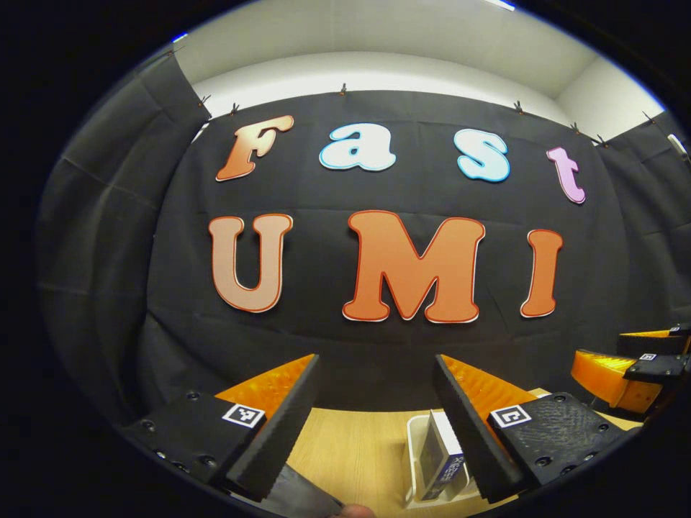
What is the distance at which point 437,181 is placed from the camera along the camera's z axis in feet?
1.919

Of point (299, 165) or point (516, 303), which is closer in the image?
point (516, 303)

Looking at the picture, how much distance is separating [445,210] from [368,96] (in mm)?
574

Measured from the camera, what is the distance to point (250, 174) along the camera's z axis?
68.9 centimetres

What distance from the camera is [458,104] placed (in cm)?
59.6

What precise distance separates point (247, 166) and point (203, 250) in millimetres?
362

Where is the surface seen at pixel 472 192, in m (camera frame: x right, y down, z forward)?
(0.362, -0.225, 0.569)

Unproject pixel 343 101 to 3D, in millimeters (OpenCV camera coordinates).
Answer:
(-31, -657, 658)

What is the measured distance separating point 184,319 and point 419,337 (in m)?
0.862

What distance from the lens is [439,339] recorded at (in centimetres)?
57.1

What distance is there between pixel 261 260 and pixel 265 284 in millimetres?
82

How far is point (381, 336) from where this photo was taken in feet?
1.948

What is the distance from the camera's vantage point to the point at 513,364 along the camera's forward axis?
1.656ft

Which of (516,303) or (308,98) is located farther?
(308,98)

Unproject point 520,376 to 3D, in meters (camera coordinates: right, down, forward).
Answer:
(0.552, 0.437, 0.488)

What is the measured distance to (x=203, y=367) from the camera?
70.6 cm

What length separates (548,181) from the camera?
1.712 feet

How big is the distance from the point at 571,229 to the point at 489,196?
0.360 meters

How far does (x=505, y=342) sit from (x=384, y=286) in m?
0.432

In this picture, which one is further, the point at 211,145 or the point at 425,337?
the point at 211,145

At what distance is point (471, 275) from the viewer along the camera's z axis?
551mm
